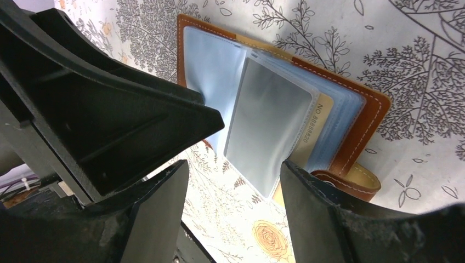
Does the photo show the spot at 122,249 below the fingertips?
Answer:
Yes.
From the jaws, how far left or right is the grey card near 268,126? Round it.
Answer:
0.02m to the right.
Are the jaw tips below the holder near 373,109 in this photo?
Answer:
Yes.
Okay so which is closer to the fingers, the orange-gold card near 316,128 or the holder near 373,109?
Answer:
The orange-gold card.
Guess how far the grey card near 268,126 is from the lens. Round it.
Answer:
0.15m.
